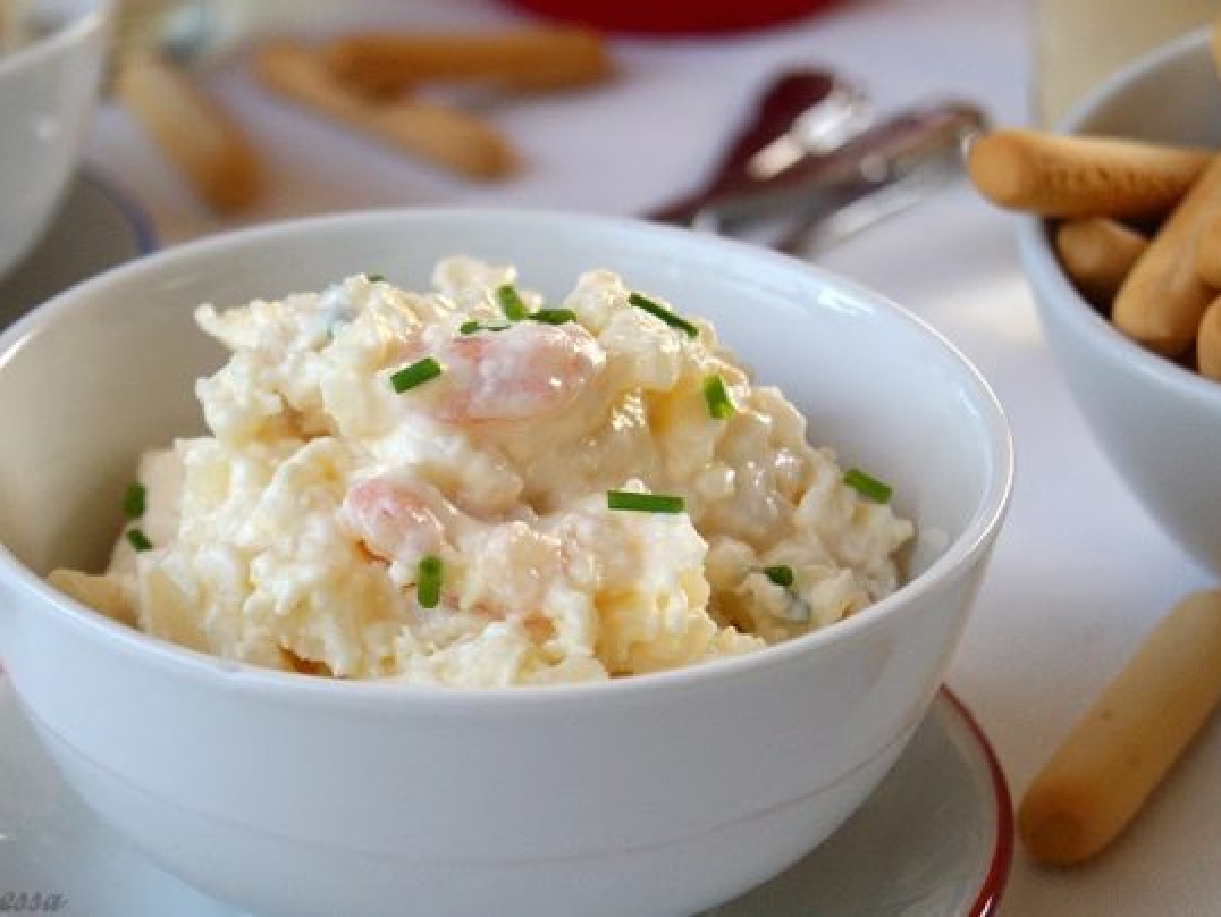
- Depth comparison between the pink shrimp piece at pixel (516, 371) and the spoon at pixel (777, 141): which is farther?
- The spoon
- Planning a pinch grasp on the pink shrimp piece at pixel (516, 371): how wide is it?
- 11 millimeters
